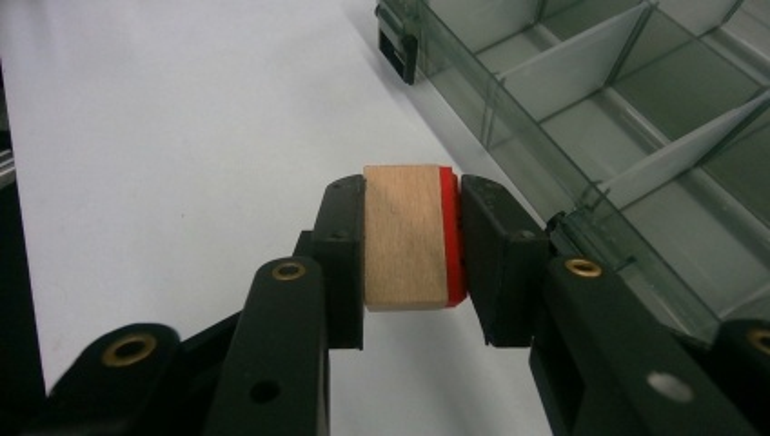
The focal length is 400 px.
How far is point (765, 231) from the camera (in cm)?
13.7
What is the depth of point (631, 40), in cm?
14.6
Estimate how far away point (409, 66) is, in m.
0.17
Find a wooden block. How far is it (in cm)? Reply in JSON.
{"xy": [413, 273], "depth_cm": 9.1}
